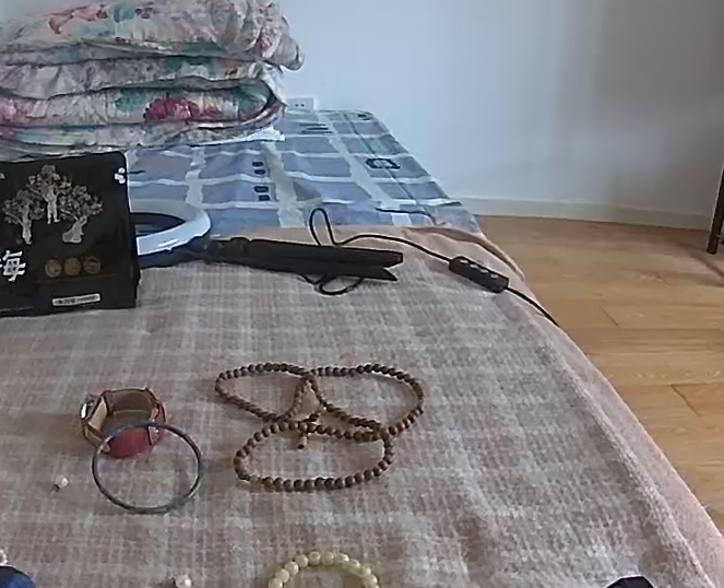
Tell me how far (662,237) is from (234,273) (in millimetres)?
1733

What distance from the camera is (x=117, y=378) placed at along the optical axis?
19.54 inches

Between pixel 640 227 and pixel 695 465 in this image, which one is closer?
pixel 695 465

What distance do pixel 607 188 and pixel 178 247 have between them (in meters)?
1.681

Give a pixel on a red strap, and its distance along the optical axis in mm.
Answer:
[122,421], 446 mm

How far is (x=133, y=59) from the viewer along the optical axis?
1244 mm

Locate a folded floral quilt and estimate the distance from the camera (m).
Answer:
(126, 71), 1.254 m

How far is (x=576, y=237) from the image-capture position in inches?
75.50

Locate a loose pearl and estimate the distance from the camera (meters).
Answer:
(180,581), 0.320 meters

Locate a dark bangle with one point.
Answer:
(147,470)

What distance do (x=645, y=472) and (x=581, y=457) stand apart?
0.047 m

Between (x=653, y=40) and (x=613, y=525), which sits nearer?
(x=613, y=525)

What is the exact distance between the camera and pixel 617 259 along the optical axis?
1.791 m

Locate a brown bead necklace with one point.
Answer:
[319, 424]

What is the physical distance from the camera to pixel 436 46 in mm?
1802

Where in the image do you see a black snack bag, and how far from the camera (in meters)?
(16, 251), 0.575 meters

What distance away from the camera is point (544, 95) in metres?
1.902

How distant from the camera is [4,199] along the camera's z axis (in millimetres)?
563

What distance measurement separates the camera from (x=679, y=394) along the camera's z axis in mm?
1160

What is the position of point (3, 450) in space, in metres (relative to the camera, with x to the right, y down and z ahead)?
(-0.244, 0.102, 0.403)

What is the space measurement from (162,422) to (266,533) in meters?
0.122

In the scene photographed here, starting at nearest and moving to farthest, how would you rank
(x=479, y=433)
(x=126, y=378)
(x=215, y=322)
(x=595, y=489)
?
(x=595, y=489)
(x=479, y=433)
(x=126, y=378)
(x=215, y=322)

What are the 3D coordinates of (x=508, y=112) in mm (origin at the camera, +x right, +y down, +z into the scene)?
(433, -540, 1908)
